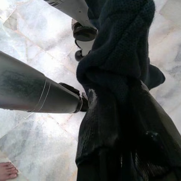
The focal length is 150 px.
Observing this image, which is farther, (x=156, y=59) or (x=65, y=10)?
(x=156, y=59)

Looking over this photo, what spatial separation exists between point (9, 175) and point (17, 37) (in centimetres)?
74.7

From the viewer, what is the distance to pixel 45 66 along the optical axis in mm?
870

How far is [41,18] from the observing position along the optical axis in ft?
3.00

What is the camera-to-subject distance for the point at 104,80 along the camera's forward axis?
7.1 cm

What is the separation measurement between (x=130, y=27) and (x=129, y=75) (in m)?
0.02

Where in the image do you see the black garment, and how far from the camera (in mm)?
[119, 68], 67 mm

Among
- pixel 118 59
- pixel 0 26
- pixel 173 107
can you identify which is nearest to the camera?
pixel 118 59

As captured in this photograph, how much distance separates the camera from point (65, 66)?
0.85 metres

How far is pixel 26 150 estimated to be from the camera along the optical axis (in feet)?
2.67

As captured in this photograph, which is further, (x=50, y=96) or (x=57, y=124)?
(x=57, y=124)

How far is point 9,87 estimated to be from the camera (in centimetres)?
23.9

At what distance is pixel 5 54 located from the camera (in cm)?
24.8

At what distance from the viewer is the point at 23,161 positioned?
80.8 cm

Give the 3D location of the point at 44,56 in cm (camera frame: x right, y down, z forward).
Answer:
(-26.1, -19.1, 87.9)

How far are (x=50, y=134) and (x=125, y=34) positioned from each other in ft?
2.68

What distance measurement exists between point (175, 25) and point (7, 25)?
98.4cm

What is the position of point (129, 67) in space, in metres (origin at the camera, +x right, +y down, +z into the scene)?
(0.018, -0.010, 0.068)
